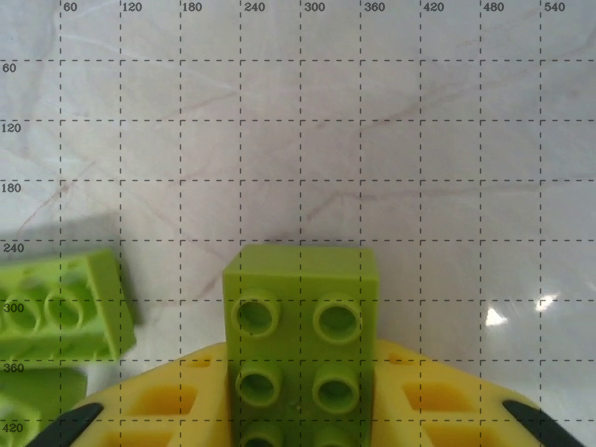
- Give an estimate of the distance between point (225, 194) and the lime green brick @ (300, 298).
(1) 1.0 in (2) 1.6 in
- 2
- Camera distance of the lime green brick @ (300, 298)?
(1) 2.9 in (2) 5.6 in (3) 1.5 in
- 1
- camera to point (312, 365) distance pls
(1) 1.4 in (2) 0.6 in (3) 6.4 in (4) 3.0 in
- 4
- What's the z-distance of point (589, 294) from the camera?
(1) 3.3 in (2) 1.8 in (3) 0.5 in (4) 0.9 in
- 1
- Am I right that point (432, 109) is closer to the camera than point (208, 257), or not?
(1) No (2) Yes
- 2
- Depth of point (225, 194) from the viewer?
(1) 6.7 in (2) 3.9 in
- 2
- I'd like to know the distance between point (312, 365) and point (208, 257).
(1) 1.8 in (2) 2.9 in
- 1
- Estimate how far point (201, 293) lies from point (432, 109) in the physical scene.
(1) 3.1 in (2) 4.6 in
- 1
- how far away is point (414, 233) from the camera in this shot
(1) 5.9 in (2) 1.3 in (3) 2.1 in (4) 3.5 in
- 4
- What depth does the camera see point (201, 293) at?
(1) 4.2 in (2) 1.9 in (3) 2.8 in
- 1
